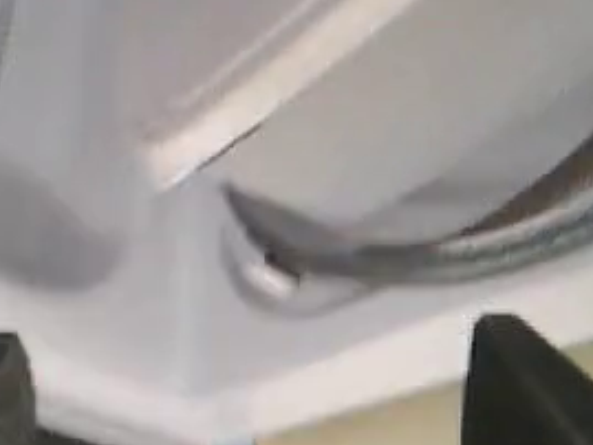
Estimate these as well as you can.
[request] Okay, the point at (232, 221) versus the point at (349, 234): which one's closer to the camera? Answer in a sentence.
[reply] The nearer one is the point at (349, 234).
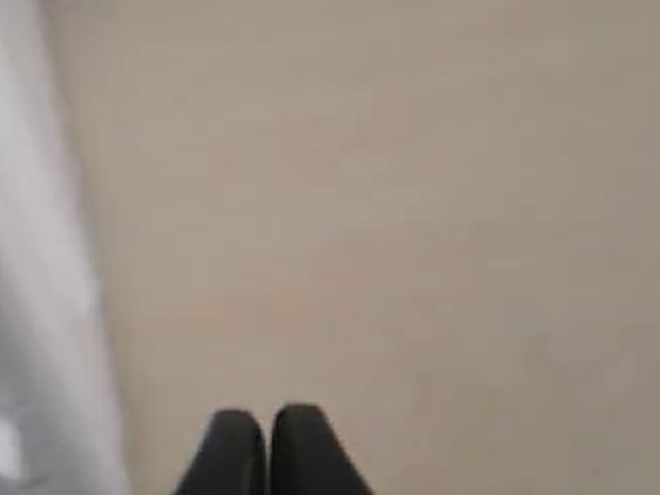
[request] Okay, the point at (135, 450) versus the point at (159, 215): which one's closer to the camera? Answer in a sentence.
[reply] The nearer one is the point at (135, 450).
